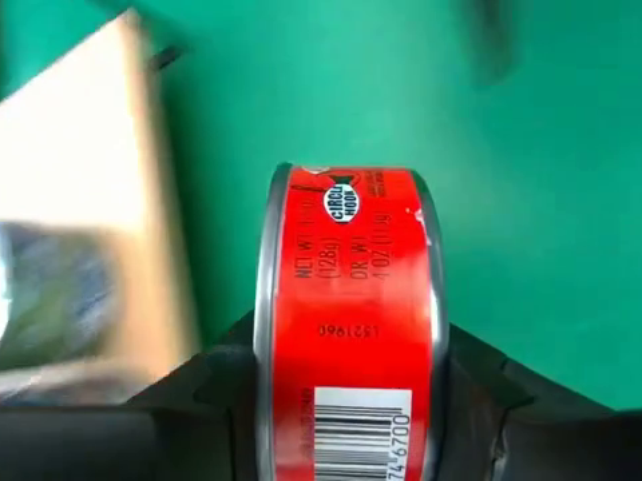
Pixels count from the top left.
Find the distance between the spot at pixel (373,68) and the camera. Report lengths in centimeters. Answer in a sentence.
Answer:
From where the picture was taken, the spot at pixel (373,68) is about 22.6 cm away.
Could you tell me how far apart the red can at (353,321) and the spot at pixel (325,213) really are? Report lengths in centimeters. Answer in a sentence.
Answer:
The Euclidean distance from the red can at (353,321) to the spot at pixel (325,213) measures 2.3 cm.
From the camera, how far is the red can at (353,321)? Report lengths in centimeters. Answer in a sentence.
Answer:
Seen from the camera, the red can at (353,321) lies at a depth of 7.6 cm.
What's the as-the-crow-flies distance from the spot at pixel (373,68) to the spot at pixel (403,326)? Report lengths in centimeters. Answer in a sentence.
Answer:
The segment joining the spot at pixel (373,68) and the spot at pixel (403,326) has a length of 18.3 cm.
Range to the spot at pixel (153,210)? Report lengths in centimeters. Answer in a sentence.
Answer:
The spot at pixel (153,210) lies at roughly 23.5 cm from the camera.
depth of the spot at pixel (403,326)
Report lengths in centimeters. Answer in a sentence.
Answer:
The distance from the camera to the spot at pixel (403,326) is 7.6 cm.
